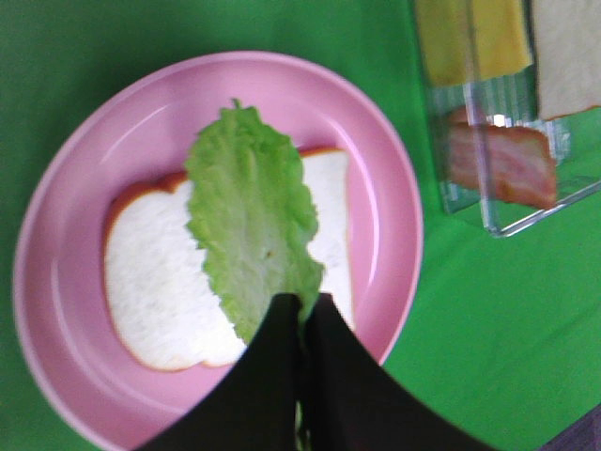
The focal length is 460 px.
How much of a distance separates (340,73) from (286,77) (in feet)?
0.181

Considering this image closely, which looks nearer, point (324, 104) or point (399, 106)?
point (324, 104)

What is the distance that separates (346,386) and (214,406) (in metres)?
0.021

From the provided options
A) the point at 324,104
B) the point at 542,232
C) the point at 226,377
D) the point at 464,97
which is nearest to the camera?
the point at 226,377

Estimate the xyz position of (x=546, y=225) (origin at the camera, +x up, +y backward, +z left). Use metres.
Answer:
(-0.016, -0.373, -0.197)

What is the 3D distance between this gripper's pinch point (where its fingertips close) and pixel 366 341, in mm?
181

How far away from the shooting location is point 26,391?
0.226 metres

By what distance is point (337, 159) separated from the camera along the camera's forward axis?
25.4cm

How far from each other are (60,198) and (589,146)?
38.6 centimetres

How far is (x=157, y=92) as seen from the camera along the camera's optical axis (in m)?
0.211

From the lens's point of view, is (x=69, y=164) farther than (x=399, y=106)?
No

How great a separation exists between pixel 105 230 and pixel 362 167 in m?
0.142

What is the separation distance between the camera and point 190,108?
22.9 cm

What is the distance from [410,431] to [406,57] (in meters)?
0.270

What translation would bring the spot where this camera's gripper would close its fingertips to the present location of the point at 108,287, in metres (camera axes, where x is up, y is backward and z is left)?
(-0.006, -0.094, 0.088)

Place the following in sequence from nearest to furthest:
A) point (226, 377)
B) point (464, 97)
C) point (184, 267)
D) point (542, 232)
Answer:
point (226, 377), point (184, 267), point (464, 97), point (542, 232)

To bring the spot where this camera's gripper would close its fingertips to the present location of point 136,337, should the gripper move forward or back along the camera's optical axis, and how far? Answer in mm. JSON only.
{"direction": "forward", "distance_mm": 102}

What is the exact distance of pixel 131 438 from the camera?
224 millimetres

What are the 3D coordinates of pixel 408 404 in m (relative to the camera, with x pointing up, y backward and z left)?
(-0.030, -0.071, -0.017)

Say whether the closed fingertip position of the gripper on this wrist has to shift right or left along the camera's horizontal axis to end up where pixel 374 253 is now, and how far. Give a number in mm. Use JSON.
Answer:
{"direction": "right", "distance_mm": 47}

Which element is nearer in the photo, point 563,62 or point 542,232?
point 563,62

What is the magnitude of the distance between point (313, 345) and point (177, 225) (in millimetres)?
142

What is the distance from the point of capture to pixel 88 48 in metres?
0.220

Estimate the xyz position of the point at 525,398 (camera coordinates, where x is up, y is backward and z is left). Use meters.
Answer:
(-0.160, -0.386, -0.187)

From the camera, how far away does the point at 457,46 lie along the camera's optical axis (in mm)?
266

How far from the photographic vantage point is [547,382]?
396mm

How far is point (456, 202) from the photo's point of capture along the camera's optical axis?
0.322m
